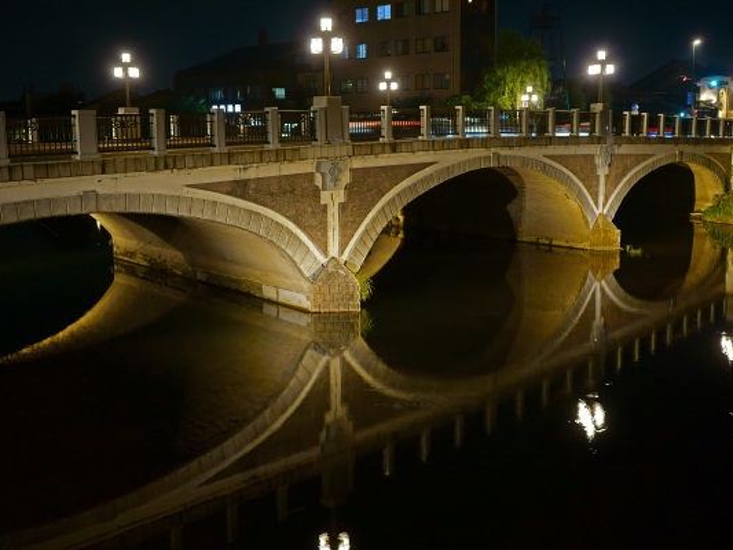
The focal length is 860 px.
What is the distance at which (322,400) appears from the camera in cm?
1859

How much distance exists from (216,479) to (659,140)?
96.2 feet

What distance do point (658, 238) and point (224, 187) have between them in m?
26.1

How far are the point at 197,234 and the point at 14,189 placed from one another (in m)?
8.95

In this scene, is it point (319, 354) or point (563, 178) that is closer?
point (319, 354)

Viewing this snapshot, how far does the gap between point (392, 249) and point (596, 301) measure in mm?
11741

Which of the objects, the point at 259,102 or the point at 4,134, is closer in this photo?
the point at 4,134

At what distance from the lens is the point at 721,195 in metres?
44.5

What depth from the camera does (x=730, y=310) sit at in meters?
26.8

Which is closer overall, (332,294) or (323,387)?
(323,387)

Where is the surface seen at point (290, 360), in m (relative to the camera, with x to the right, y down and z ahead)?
(-1.88, 2.13, 21.21)

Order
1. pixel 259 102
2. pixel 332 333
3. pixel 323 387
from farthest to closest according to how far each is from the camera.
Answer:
pixel 259 102 → pixel 332 333 → pixel 323 387

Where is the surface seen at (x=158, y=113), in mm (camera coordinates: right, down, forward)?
(-4803, -3737, 19778)

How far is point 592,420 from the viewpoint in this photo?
17.3 meters

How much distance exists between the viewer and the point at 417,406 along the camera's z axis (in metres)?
18.0

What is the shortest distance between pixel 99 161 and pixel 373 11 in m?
50.5

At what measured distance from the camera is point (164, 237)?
28879 mm

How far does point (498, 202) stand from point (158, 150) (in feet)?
67.9

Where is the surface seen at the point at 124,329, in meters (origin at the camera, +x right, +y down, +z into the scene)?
(-6.80, 1.53, 24.04)

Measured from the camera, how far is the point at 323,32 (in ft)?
79.0

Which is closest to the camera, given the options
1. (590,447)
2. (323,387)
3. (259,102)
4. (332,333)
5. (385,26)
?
(590,447)

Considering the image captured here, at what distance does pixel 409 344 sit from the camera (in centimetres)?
2241

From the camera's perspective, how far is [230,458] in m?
15.3
